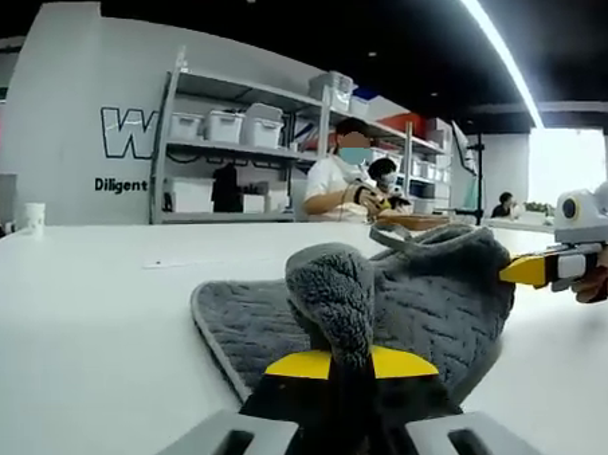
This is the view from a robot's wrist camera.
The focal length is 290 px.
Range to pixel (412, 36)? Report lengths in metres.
2.50
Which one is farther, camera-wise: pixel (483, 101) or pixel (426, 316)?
pixel (483, 101)
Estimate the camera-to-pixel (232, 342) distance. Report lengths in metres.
0.19
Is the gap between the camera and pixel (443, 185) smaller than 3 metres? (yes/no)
no
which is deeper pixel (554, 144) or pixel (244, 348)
pixel (554, 144)
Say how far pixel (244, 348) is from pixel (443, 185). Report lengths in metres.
4.83
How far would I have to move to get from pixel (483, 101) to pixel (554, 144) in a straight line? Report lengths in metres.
1.76
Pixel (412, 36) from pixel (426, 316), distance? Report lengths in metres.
3.39
